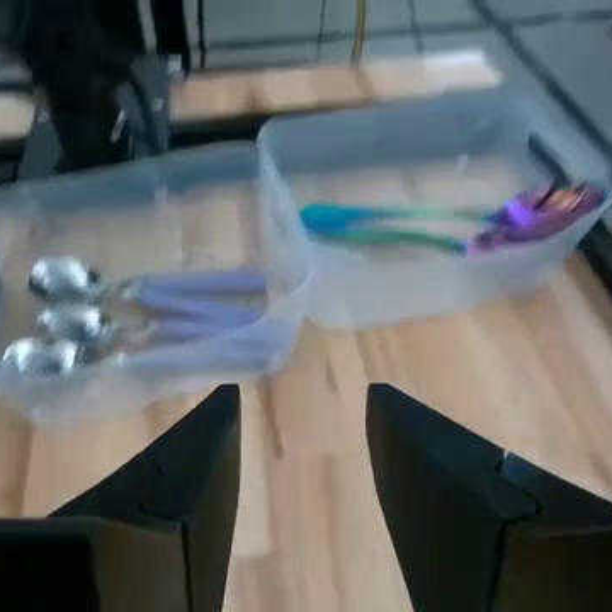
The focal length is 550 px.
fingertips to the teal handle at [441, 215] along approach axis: 33 cm.
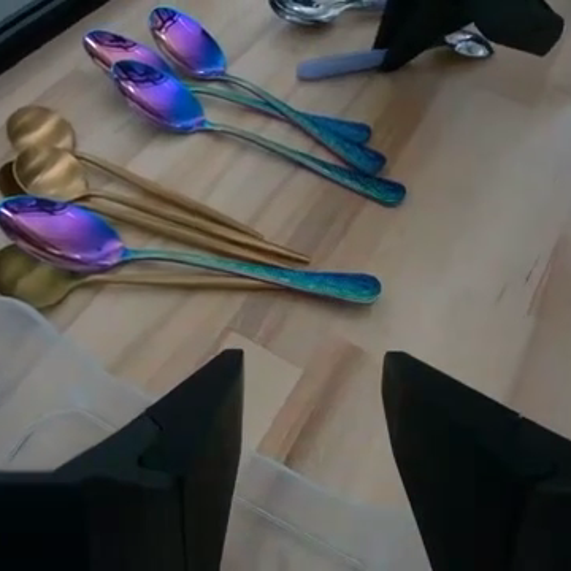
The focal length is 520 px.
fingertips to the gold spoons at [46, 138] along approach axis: 23 cm.
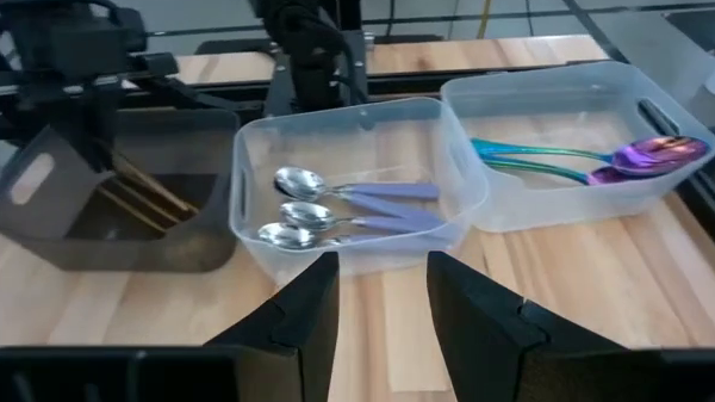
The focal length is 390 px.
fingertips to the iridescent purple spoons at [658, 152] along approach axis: 22 cm.
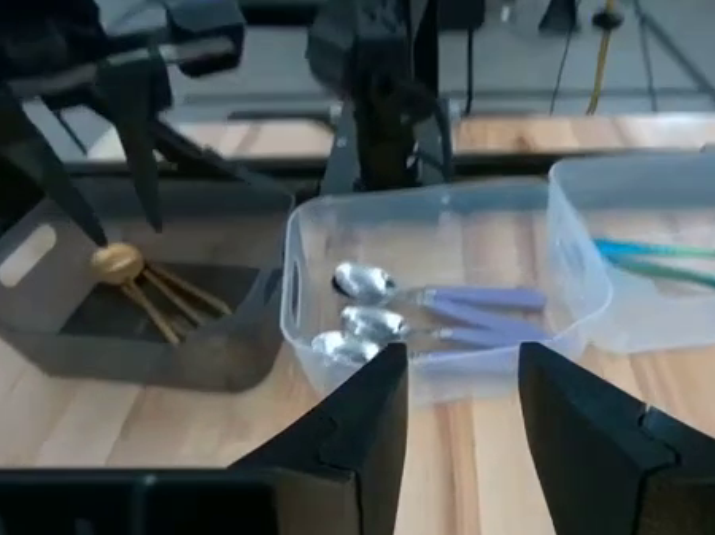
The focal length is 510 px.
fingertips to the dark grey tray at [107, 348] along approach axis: 18 cm.
